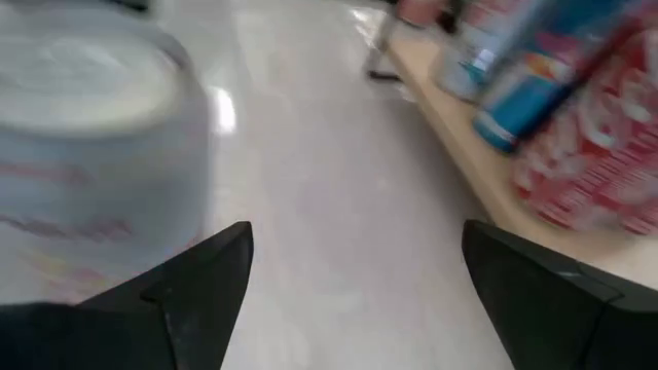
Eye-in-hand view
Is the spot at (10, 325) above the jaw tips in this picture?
No.
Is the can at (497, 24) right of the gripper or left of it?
Right, judging by the image.
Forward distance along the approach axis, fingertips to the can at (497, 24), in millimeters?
175mm along the approach axis.
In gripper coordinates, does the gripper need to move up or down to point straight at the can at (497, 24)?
Move up.
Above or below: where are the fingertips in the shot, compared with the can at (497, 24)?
In the shot, the fingertips are below the can at (497, 24).
